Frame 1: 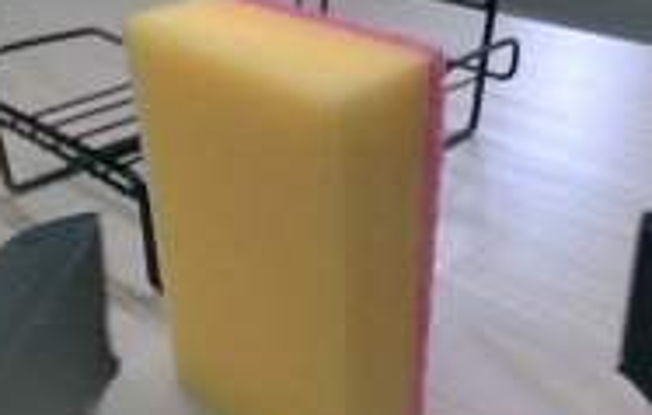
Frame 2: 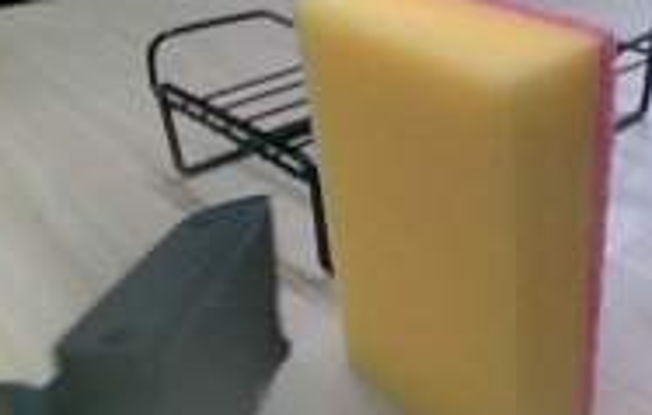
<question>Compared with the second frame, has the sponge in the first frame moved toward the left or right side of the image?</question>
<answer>Left</answer>
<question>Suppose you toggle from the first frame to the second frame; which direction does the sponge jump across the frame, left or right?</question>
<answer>Right</answer>
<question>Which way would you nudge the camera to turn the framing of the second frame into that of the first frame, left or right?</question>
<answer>Right</answer>
